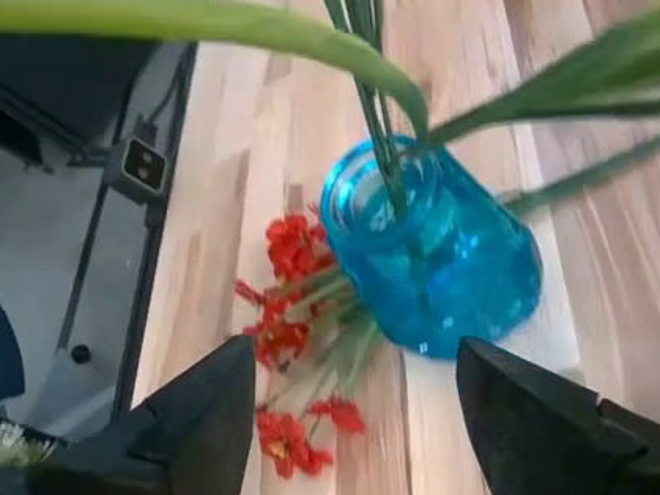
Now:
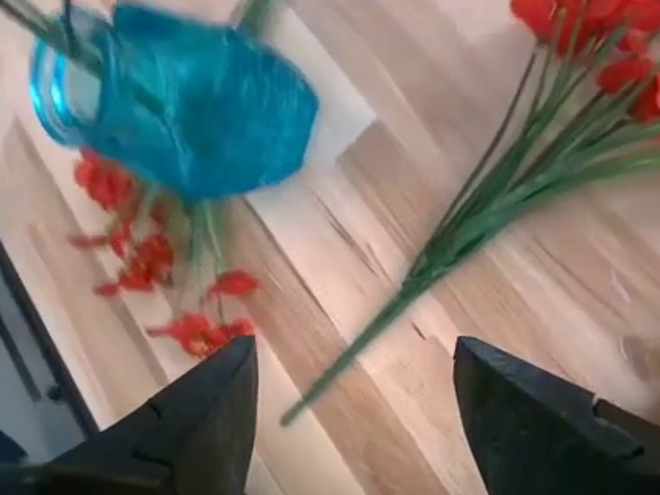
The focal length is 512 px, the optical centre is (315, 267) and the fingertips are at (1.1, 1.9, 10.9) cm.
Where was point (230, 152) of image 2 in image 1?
[449, 325]
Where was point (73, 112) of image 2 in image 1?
[351, 212]
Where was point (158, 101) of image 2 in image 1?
[420, 255]
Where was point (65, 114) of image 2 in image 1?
[343, 210]
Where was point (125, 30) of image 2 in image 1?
[450, 188]
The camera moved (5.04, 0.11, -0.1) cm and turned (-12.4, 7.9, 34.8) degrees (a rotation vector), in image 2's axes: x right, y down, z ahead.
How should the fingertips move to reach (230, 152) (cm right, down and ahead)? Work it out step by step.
Match in image 1: (449, 325)
Lens distortion: small
With the camera's turn undone = (449, 325) rotated by (12.4, -7.9, -34.8) degrees = (357, 155)
Disparity in x = 357 - 230 = 127 px
Pixels from centre = 357 - 315 = 42 px
Depth = (focal length × move right - pixels from centre × move ahead) / disparity = (512 × 5.04 - 42 × (-0.1)) / 127 = (2580.48 - (-4.2)) / 127 = 2584.68 / 127 = 20.4 cm
Right of the camera = (x - centre x) × depth / focal length = (230 - 315) × 20.4 / 512 = -3.4 cm
Down from the camera = (y - centre y) × depth / focal length = (152 - 267) × 20.4 / 512 = -4.6 cm
From the fingertips = (right, down, depth) - fingertips = (-3.4, -4.6, 20.4) - (1.1, 1.9, 10.9) = (-4.5, -6.5, 9.5) cm
Between the fingers? no
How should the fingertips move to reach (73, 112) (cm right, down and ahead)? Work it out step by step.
Match in image 1: (351, 212)
Lens distortion: small
With the camera's turn undone = (351, 212) rotated by (12.4, -7.9, -34.8) degrees = (210, 112)
Disparity in x = 210 - 73 = 137 px
Pixels from centre = 210 - 315 = -105 px
Depth = (focal length × move right - pixels from centre × move ahead) / disparity = (512 × 5.04 - (-105) × (-0.1)) / 137 = (2580.48 - 10.5) / 137 = 2569.98 / 137 = 18.8 cm
Right of the camera = (x - centre x) × depth / focal length = (73 - 315) × 18.8 / 512 = -8.9 cm
Down from the camera = (y - centre y) × depth / focal length = (112 - 267) × 18.8 / 512 = -5.7 cm
From the fingertips = (right, down, depth) - fingertips = (-8.9, -5.7, 18.8) - (1.1, 1.9, 10.9) = (-10.0, -7.6, 7.9) cm
Between the fingers? no
